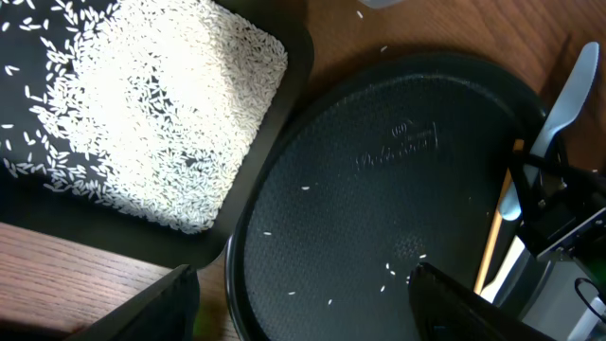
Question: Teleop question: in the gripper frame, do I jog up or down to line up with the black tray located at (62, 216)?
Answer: Go down.

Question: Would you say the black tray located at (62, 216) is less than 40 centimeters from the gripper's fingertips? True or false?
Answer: True

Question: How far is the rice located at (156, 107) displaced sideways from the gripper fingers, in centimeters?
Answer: 10.4 centimeters left, roughly.

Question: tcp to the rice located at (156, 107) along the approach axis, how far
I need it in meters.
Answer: Something like 0.142 meters.

